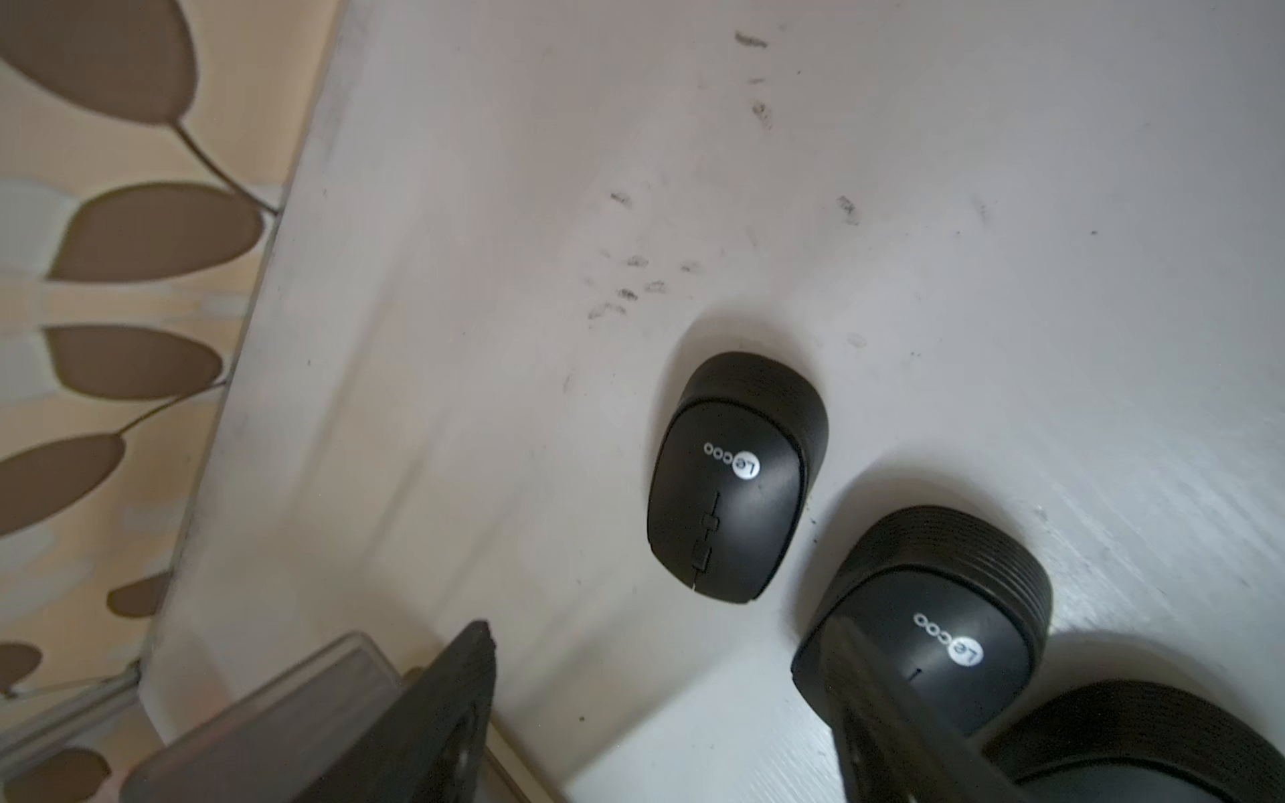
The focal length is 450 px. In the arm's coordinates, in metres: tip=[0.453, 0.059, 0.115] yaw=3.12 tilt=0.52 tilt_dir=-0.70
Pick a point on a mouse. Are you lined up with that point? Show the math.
Mouse: at (737, 480)
Going straight down, the gripper lands at: (737, 513)
Error right in the image ~ 0.000 m
Error up in the image ~ 0.012 m
Image right, in the arm's axes = (cos(yaw), sin(yaw)) = (cos(3.12), sin(3.12)) = (-1.000, 0.022)
Image up, in the arm's axes = (-sin(yaw), cos(yaw)) = (-0.022, -1.000)
Move = error right * image right + error up * image up = 0.000 * (-1.000, 0.022) + 0.012 * (-0.022, -1.000) = (0.000, -0.012) m
Goal = tip + move = (0.453, 0.059) + (0.000, -0.012) = (0.453, 0.047) m
Length of the move = sqrt(0.000**2 + (-0.012)**2) = 0.012 m
Lined up (within 0.02 m)? 0.012 < 0.02, so yes
